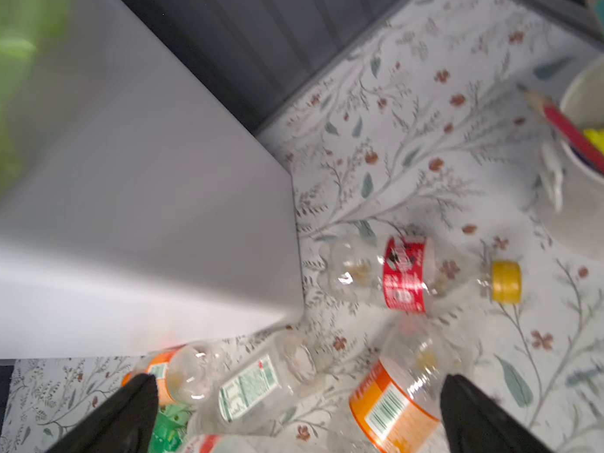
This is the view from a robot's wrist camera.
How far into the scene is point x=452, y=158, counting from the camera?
Looking through the camera, point x=452, y=158 is about 304 millimetres away.

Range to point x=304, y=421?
Point x=304, y=421 is at a depth of 298 millimetres.

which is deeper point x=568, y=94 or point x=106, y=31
Given point x=568, y=94 and point x=106, y=31, the farther one from the lens is point x=106, y=31.

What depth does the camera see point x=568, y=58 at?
The camera sees point x=568, y=58 at a depth of 277 millimetres.

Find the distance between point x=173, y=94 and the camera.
Seen from the camera, point x=173, y=94 lies at a depth of 239 millimetres.

